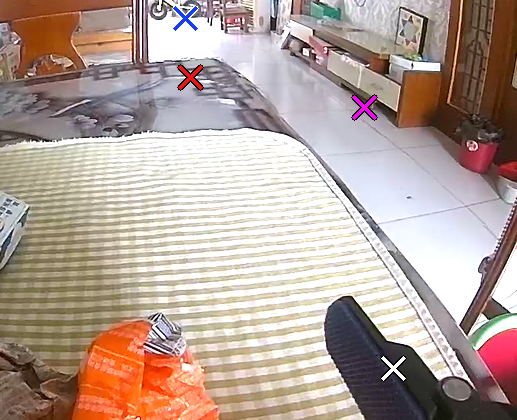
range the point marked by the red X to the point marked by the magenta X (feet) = 7.9
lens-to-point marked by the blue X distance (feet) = 16.3
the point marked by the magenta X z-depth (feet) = 9.3
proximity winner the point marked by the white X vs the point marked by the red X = point marked by the white X
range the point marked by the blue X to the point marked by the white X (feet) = 18.3
